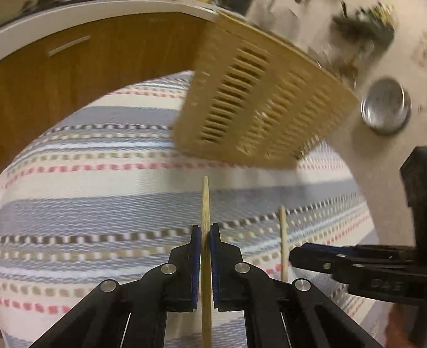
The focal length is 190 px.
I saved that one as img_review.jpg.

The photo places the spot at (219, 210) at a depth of 19.0 cm.
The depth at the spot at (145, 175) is 17.9 cm.
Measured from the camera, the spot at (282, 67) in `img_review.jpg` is 13.4 cm away.
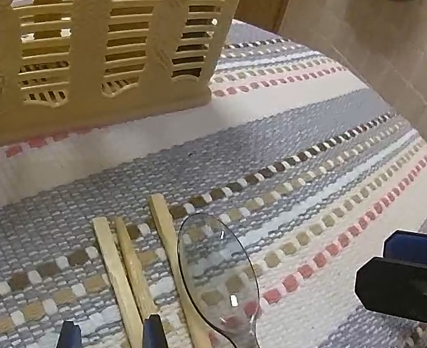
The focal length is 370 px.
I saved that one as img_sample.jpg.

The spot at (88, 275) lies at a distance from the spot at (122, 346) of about 3.2 cm.
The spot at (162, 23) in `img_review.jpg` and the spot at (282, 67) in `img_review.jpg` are 85.9 cm apart.
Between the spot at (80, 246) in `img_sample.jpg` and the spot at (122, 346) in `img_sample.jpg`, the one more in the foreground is the spot at (122, 346) in `img_sample.jpg`.
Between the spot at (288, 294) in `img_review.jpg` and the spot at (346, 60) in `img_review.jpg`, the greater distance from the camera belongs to the spot at (346, 60) in `img_review.jpg`.
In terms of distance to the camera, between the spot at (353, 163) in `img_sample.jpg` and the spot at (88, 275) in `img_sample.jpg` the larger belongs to the spot at (353, 163) in `img_sample.jpg`.
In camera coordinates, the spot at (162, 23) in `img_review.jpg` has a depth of 67.4 cm.
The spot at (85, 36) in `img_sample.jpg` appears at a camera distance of 15.6 cm.
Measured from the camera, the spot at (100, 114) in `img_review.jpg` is 19.9 cm away.
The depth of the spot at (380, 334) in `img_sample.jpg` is 16.4 cm.
